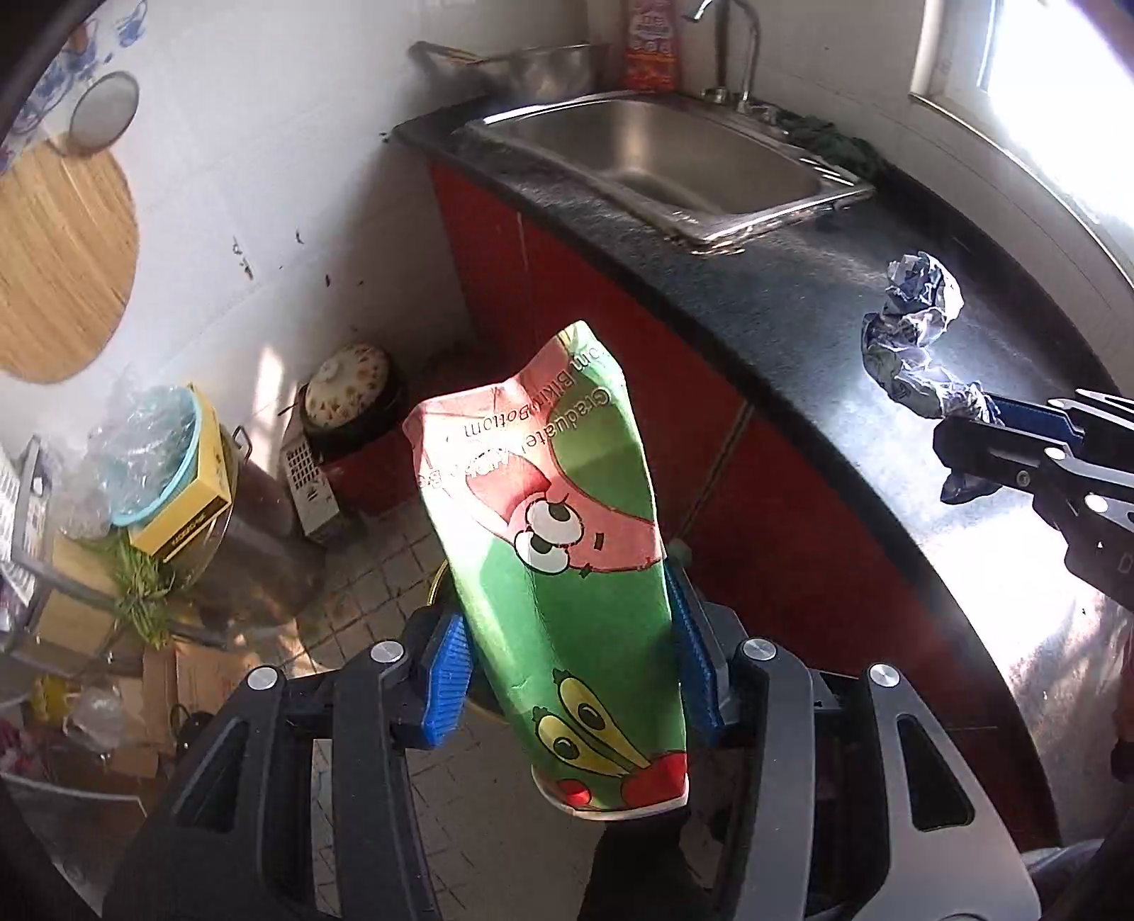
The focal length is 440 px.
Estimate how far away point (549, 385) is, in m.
0.101
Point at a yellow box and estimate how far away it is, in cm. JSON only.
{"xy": [206, 494], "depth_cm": 59.2}
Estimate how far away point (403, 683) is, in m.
0.072
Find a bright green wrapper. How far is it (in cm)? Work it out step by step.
Location: (533, 477)
Edge pixels: (464, 609), (662, 555)
Span in pixels = sqrt((662 - 464)^2 + (609 - 555)^2) = 205 px
True span ≈ 4.7 cm
Distance = focal length * true span / span in pixels = 440 * 4.7 / 205 = 10.1 cm
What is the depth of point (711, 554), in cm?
58.5
